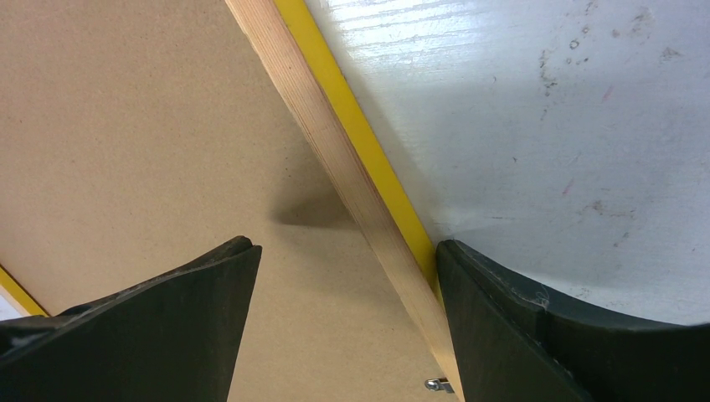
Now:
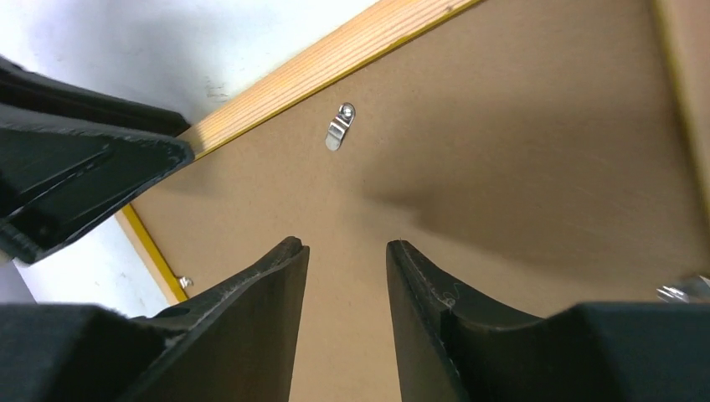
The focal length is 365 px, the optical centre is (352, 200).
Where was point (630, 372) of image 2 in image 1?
on the gripper
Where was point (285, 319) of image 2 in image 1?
on the gripper
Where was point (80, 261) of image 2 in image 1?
out of view
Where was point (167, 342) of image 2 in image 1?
on the gripper
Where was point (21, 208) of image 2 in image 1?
moved
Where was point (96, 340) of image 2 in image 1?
on the gripper
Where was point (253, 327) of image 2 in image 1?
on the gripper
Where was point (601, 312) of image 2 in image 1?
on the gripper
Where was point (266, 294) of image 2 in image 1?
on the gripper
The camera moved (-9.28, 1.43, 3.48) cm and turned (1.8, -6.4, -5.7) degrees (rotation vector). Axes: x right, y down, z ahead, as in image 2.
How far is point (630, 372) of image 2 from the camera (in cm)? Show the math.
In image 1: it moves with the camera, so can't triangulate
Estimated depth ≈ 3.0 cm
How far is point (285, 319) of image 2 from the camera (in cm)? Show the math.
In image 1: it moves with the camera, so can't triangulate
Estimated depth ≈ 10.4 cm
